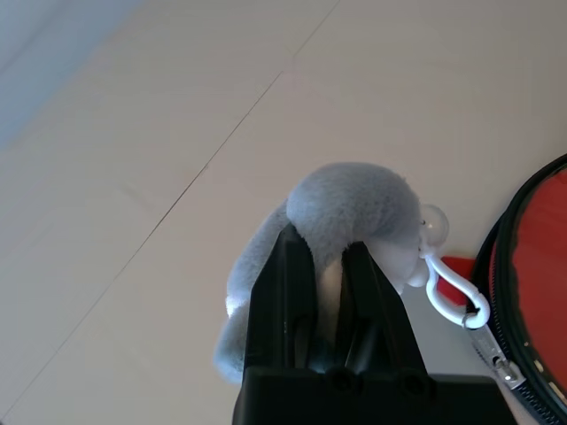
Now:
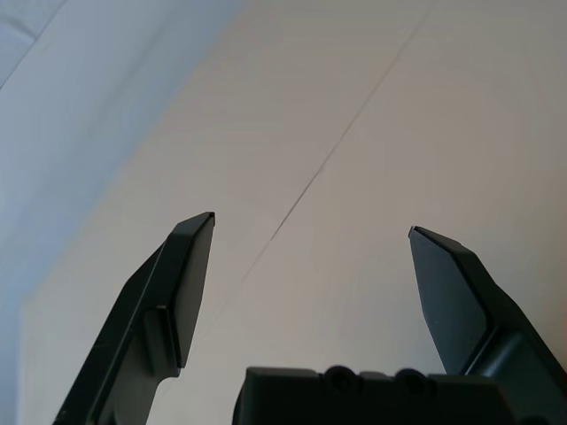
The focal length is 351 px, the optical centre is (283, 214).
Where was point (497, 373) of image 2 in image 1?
on the gripper
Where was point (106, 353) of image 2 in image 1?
on the gripper
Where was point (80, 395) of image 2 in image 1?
on the gripper
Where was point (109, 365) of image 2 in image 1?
on the gripper
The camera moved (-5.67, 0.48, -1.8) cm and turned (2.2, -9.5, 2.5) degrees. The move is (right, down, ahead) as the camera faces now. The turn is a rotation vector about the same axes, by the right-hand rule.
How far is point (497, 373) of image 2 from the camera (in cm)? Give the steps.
In image 1: it moves with the camera, so can't triangulate
Depth ~ 8.0 cm
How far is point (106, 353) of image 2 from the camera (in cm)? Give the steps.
In image 1: it moves with the camera, so can't triangulate
Depth ~ 6.6 cm
